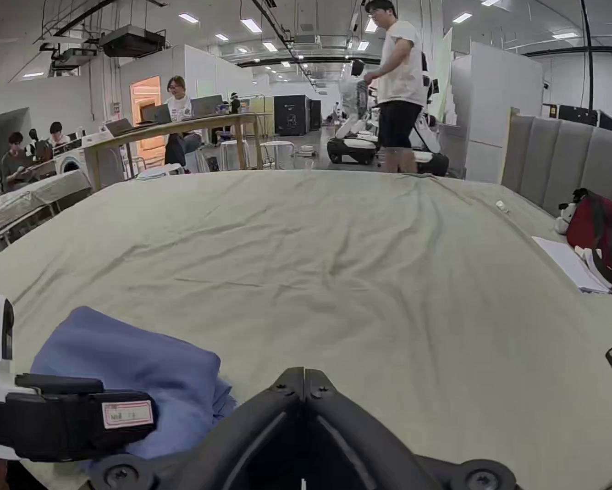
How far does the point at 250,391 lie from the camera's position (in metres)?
0.222

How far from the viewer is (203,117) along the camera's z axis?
1.879 meters

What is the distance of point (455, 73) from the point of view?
8.522 ft

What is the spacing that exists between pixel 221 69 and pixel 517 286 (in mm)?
9201

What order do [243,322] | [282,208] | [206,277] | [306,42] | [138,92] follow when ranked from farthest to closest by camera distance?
[306,42]
[138,92]
[282,208]
[206,277]
[243,322]

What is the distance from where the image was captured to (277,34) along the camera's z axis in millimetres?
6452

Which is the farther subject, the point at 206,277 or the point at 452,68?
the point at 452,68

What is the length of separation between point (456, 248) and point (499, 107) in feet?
9.958

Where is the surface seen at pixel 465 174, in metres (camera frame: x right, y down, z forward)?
(1.909, -0.865, 2.705)

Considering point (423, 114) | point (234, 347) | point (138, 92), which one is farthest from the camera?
point (138, 92)

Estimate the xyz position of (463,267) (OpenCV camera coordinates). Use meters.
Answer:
(0.275, 0.037, 0.402)

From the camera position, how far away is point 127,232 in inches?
22.13

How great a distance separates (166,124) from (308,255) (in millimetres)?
2251

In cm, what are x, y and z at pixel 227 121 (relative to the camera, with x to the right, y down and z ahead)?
(-57.4, -90.1, 172.3)

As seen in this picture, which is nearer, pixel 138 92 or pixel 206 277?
pixel 206 277

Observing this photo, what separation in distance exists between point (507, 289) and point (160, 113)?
264.3 centimetres

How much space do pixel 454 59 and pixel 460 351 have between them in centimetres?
395.6

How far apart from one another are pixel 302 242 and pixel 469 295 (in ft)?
1.004

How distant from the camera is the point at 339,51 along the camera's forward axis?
694.1 cm

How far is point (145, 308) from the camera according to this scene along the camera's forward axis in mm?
322

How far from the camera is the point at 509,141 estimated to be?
2.874 feet

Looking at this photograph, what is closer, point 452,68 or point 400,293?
point 400,293

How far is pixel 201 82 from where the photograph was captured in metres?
6.122
